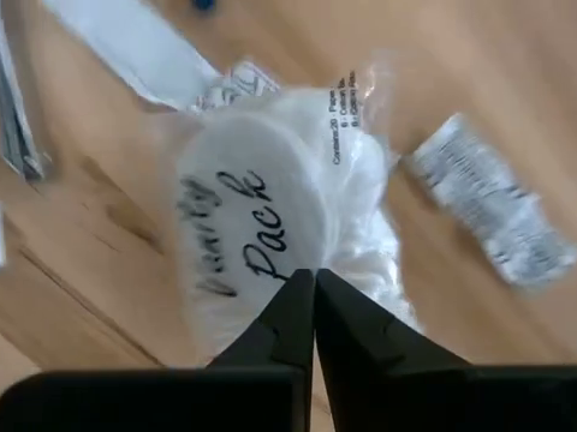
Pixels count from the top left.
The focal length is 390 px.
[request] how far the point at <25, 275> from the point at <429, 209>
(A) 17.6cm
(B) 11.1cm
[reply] (A) 17.6cm
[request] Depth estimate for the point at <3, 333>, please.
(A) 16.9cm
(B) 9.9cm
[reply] (A) 16.9cm
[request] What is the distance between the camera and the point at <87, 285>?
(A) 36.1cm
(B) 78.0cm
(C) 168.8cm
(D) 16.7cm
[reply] (D) 16.7cm
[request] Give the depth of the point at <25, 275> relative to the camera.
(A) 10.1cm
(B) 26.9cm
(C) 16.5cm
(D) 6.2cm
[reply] (C) 16.5cm
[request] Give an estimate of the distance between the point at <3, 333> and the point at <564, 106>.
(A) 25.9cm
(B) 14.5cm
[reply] (A) 25.9cm
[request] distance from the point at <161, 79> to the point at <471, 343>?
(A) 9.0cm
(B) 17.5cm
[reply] (B) 17.5cm
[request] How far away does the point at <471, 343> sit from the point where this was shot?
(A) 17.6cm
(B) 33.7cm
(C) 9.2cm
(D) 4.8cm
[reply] (A) 17.6cm
